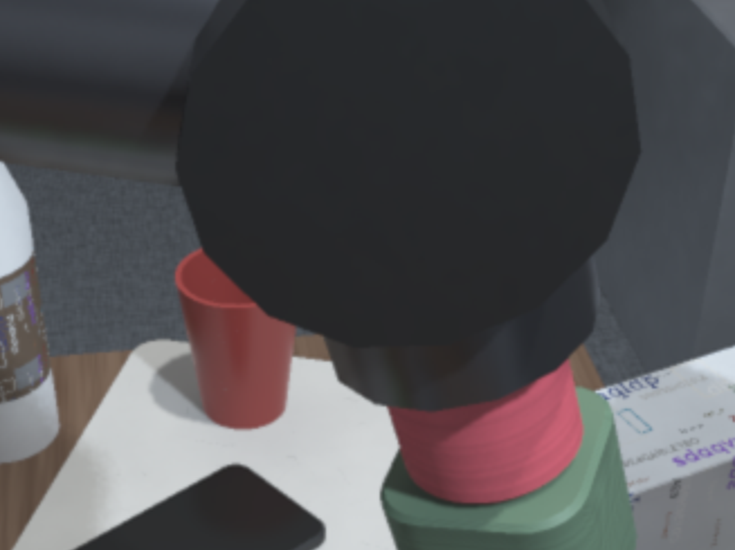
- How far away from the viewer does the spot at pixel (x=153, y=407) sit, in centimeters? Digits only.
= 79.9
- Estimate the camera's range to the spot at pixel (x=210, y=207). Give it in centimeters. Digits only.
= 27.2
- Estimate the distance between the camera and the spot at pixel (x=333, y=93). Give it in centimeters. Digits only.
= 26.1
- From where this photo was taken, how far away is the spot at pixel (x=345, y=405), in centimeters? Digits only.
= 80.3
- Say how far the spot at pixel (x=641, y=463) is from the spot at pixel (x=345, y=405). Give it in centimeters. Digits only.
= 21.0
